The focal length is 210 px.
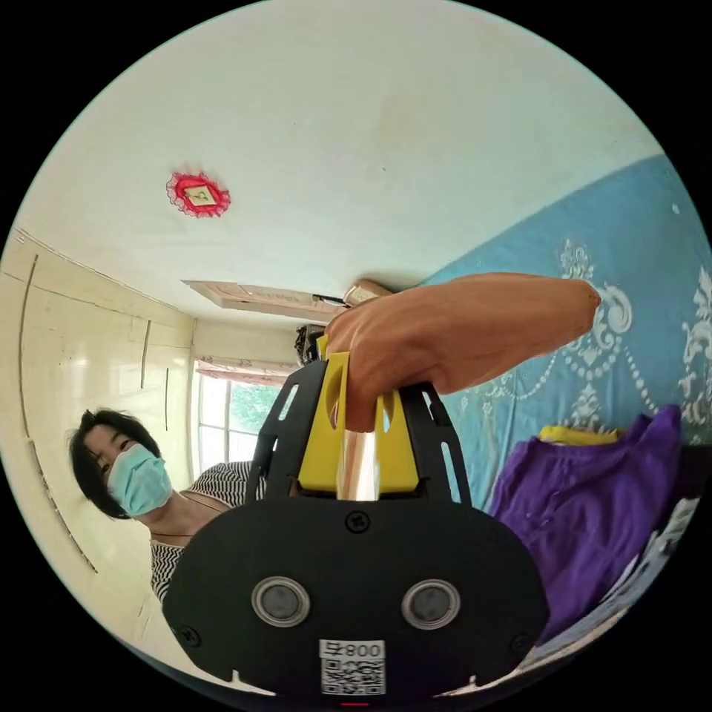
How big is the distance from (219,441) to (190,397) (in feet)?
4.054

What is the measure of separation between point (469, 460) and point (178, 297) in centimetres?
355.9

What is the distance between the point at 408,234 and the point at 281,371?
12.275 ft

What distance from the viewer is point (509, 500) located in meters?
0.456

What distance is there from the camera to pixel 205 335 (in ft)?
11.771

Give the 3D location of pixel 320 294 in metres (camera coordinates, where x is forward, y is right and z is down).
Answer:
(1.713, -0.329, -0.576)

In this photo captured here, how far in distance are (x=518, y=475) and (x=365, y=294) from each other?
4.180ft

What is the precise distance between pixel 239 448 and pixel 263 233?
4812 mm

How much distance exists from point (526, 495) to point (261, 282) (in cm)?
204.1

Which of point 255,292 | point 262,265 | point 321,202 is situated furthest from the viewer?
point 255,292

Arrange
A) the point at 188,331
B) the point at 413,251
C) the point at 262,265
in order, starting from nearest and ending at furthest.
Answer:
the point at 413,251, the point at 262,265, the point at 188,331

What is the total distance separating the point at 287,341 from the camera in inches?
158.87

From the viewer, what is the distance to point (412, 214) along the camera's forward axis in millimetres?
661

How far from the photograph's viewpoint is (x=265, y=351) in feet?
12.943

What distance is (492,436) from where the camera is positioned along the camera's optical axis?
0.603m

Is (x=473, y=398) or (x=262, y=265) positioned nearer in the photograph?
(x=473, y=398)

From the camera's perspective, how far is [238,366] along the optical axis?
3777 mm

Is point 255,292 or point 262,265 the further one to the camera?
point 255,292

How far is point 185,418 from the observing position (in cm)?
355.5

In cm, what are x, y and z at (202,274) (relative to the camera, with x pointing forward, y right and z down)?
(137.5, -132.6, -73.7)

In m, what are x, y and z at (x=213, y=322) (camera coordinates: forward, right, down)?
(3.622, -2.970, -0.786)

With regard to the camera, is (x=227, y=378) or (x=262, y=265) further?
(x=227, y=378)

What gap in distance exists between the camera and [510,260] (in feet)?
1.948
